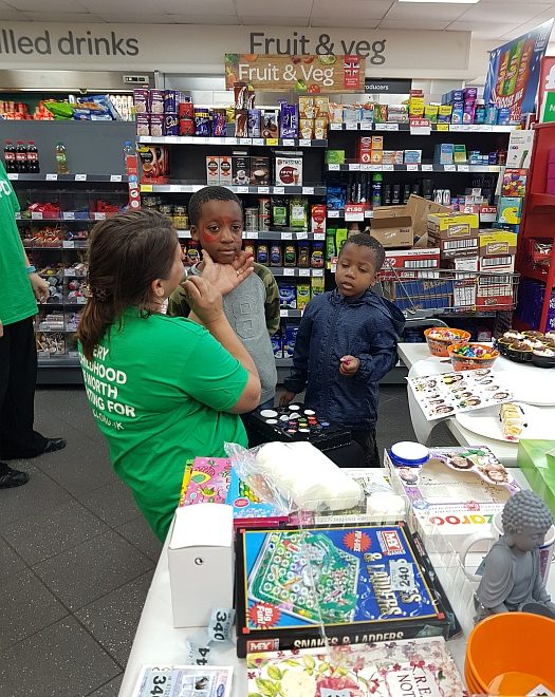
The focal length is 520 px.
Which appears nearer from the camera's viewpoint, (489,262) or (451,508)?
(451,508)

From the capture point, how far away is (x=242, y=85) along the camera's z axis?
13.0 ft

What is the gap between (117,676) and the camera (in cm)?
183

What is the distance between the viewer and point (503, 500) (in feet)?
3.92

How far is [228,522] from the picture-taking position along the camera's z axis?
898 millimetres

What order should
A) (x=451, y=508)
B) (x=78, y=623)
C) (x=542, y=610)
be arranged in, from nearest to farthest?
(x=542, y=610), (x=451, y=508), (x=78, y=623)

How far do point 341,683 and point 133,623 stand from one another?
156 cm

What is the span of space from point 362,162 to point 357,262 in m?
2.20

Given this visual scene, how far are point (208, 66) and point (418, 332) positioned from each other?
5.99 metres

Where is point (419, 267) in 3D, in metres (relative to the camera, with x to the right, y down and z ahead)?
(0.92, -0.53, 3.38)

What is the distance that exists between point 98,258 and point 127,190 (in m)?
3.30

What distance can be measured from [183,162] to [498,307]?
2791 mm

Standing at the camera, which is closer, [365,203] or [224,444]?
[224,444]

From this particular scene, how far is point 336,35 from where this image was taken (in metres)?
7.80

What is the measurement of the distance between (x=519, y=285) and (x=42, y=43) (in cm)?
770

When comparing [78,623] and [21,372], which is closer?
[78,623]

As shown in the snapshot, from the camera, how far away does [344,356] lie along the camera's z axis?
7.09 feet

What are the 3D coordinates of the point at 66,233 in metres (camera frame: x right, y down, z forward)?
(-1.72, -0.94, 4.23)

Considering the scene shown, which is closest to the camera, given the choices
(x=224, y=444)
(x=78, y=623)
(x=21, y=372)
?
(x=224, y=444)

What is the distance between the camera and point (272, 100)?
26.0ft

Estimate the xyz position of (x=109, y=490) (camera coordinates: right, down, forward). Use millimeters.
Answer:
(-961, 813, 2967)

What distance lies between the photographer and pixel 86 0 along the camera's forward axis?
21.9 ft

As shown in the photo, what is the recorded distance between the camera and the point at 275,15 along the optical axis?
7242 mm
